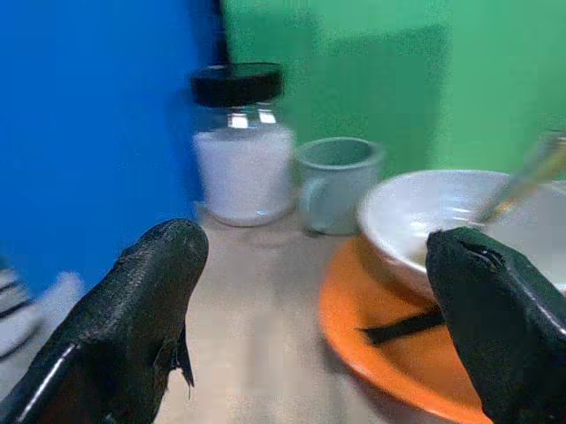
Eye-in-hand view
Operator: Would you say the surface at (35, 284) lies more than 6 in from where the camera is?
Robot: Yes.
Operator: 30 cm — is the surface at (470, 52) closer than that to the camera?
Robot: No.
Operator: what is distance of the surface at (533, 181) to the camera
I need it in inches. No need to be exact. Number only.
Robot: 12
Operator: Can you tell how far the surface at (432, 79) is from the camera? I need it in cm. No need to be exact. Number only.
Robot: 40
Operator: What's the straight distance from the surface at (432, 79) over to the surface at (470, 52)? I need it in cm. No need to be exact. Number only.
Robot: 4
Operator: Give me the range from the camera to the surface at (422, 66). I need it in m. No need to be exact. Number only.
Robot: 0.40
